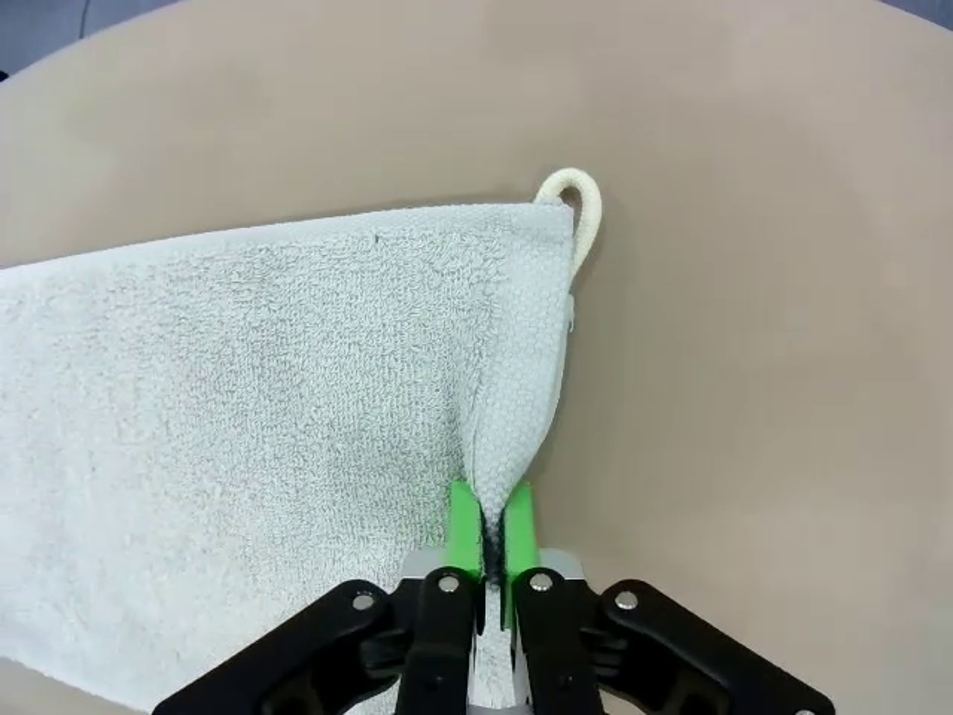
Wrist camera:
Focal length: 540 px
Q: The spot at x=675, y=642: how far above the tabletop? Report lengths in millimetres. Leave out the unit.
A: 75
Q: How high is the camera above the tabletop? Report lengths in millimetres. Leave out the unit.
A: 153
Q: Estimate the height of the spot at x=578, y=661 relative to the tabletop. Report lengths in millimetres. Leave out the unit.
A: 79
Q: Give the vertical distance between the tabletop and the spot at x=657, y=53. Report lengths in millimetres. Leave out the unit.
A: 0
